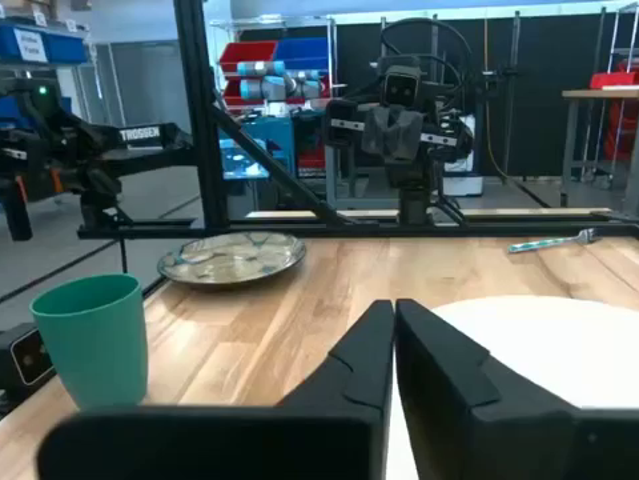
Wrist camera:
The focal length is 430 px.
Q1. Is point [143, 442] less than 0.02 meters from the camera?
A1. no

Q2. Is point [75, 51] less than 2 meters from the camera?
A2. no

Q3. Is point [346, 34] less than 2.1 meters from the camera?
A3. no

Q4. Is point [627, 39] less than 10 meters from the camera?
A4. yes

